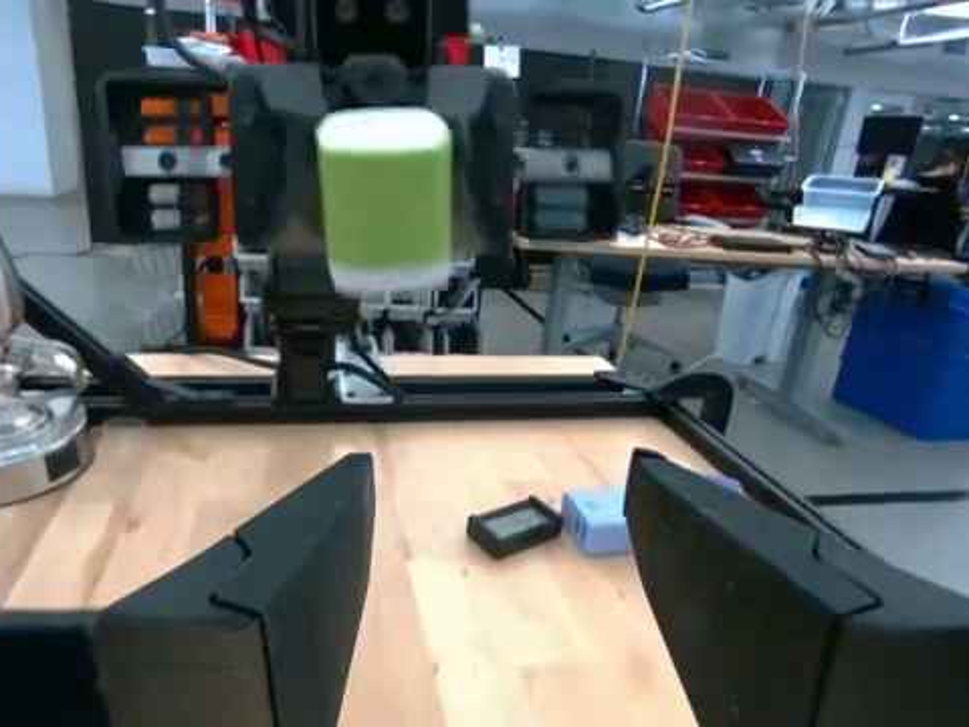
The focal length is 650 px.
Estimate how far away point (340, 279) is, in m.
0.147
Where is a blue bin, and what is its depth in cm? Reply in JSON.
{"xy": [937, 344], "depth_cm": 250.5}
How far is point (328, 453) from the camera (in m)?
0.539
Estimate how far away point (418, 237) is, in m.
0.141
